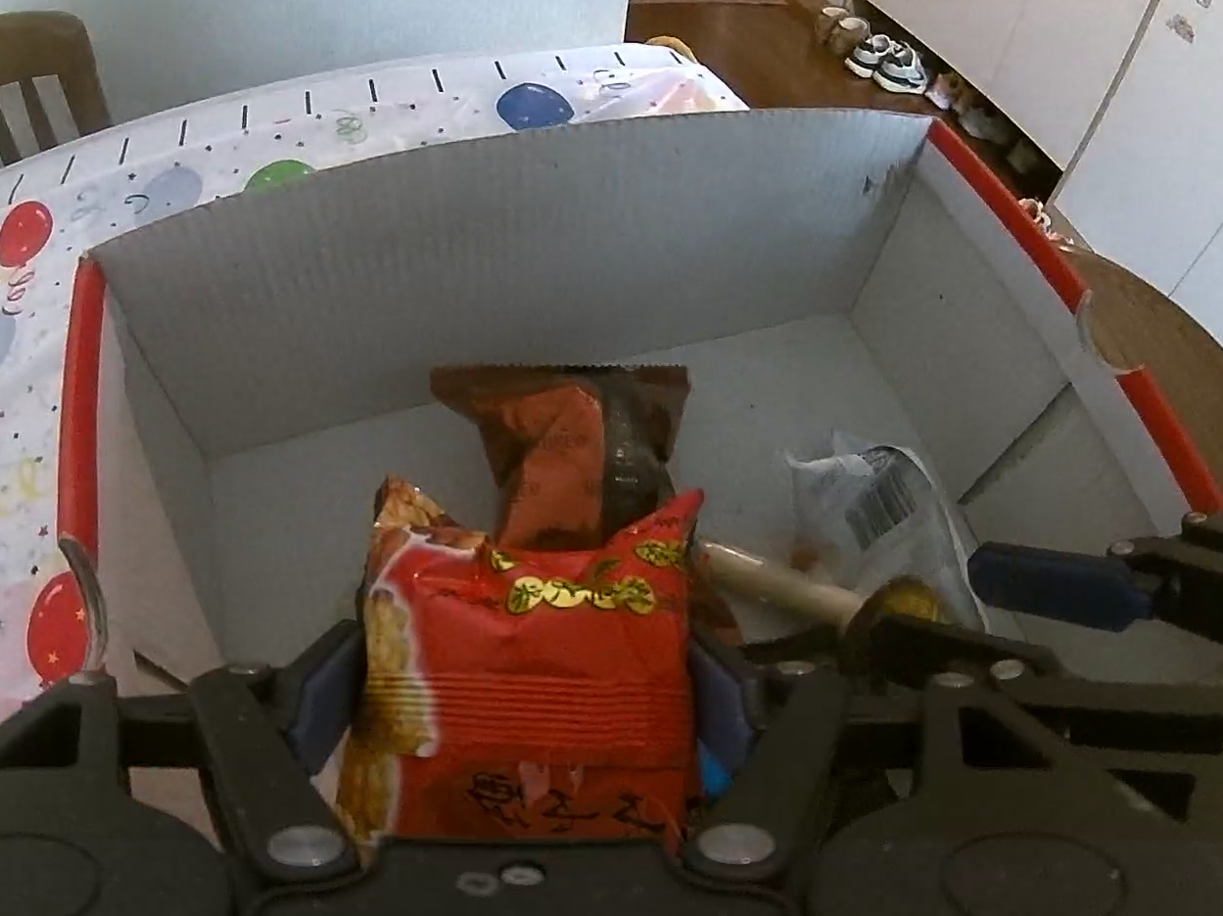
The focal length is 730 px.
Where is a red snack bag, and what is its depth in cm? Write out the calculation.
Position in the image: (526, 703)
Edge pixels: (368, 659), (686, 673)
Span in the image = √((686 - 368)² + (673 - 659)²) = 318 px
Real span ≈ 5.5 cm
Distance = focal length × real span / span in the image = 730 × 5.5 / 318 = 12.6 cm
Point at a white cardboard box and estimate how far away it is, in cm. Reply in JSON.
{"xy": [835, 269], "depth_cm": 26.1}
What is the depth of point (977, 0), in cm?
134.0
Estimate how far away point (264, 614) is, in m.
0.218
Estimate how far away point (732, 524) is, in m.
0.239
